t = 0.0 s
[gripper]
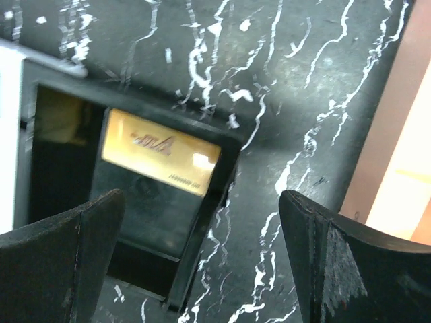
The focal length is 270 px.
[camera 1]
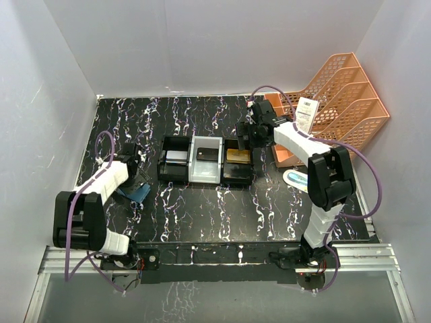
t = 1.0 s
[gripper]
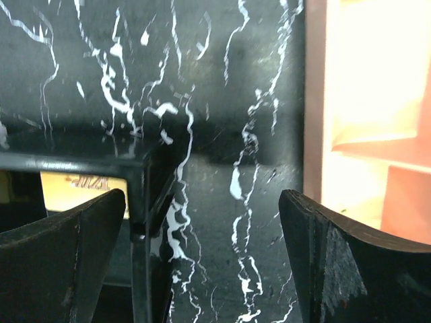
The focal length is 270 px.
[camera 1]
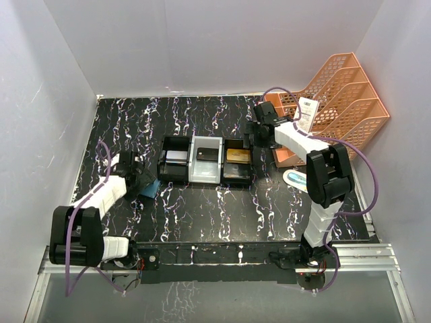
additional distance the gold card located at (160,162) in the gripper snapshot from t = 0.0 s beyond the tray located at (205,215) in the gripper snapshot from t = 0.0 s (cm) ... 5
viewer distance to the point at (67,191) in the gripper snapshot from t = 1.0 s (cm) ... 19
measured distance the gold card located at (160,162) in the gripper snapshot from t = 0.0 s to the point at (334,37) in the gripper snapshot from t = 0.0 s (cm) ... 15
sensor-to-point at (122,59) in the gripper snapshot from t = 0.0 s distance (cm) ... 20
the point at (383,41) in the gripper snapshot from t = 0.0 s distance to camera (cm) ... 18
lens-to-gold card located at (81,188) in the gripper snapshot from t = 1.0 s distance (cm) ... 19
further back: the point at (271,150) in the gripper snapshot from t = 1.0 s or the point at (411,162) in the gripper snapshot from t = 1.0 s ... point at (271,150) in the gripper snapshot from t = 1.0 s
